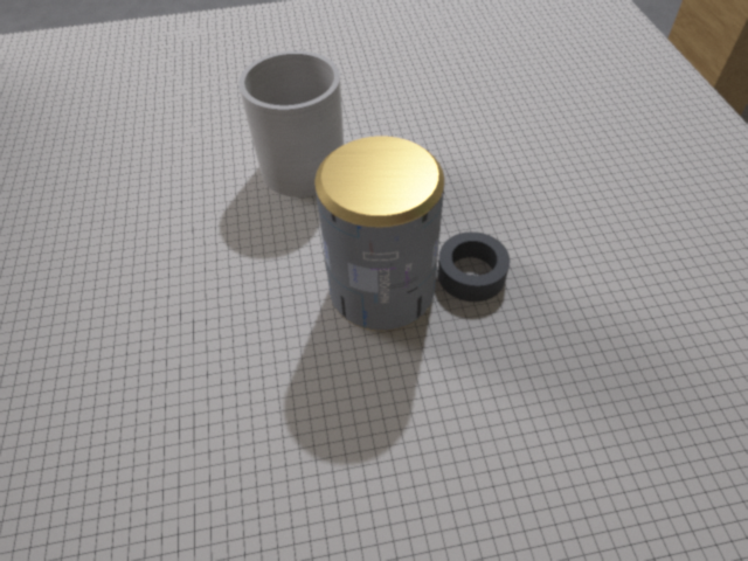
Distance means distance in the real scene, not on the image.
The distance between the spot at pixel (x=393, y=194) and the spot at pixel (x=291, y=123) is 13.7cm.
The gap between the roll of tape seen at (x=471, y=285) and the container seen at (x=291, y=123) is 11.6cm.
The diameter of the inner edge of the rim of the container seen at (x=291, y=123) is 6.6cm.
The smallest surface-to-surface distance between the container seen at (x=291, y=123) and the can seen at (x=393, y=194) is 7.3cm.
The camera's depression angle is 52°.
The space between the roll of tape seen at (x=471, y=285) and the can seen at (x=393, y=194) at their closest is 0.4cm.
